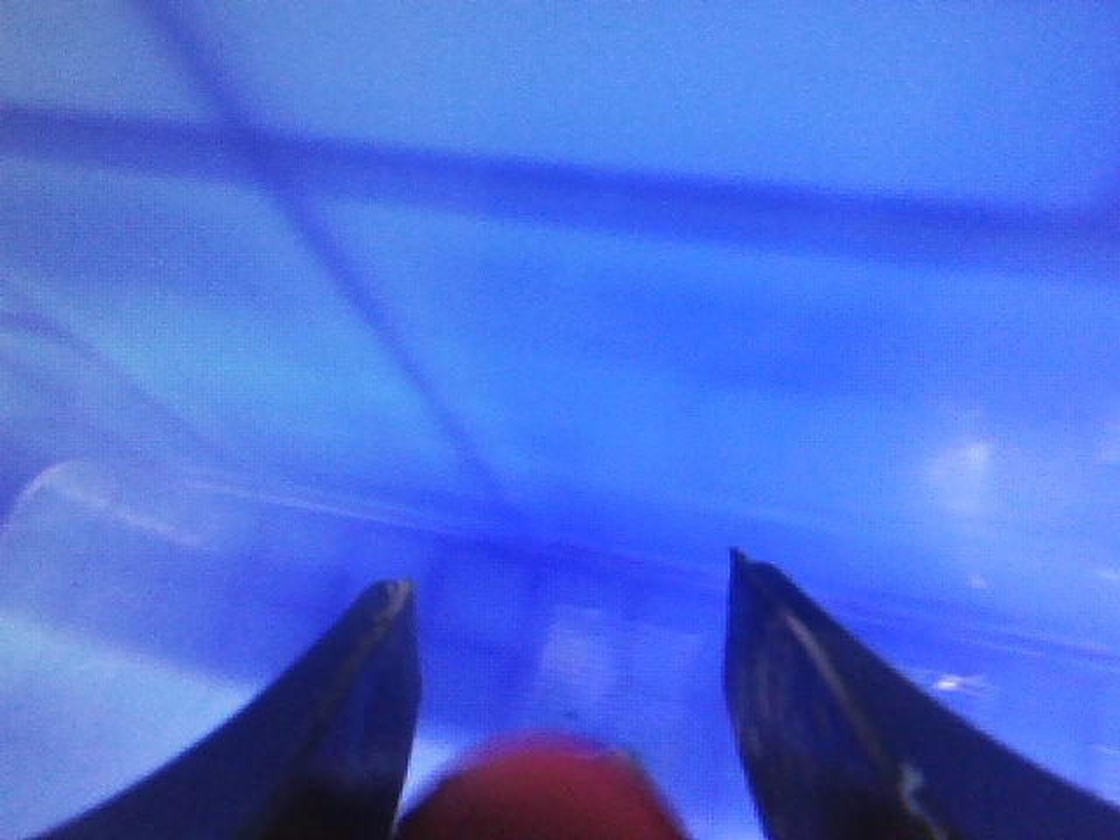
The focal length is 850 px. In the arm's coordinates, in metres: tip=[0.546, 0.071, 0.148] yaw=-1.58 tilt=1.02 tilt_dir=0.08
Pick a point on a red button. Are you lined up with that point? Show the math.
Red button: pixel (539, 791)
Where the gripper would land if it went straight down: (614, 748)
Error right in the image ≈ -0.005 m
Error up in the image ≈ -0.018 m
Image right, in the arm's axes = (cos(yaw), sin(yaw)) = (cos(-1.58), sin(-1.58)) = (-0.009, -1.000)
Image up, in the arm's axes = (-sin(yaw), cos(yaw)) = (1.000, -0.009)
Move = error right × image right + error up × image up = -0.005 × (-0.009, -1.000) + (-0.018) × (1.000, -0.009) = (-0.018, 0.005) m
Target = tip + move = (0.546, 0.071) + (-0.018, 0.005) = (0.528, 0.076) m
Length of the move = √((-0.018)² + 0.005²) = 0.019 m
Lined up (within 0.02 m)? 0.019 < 0.02, so yes
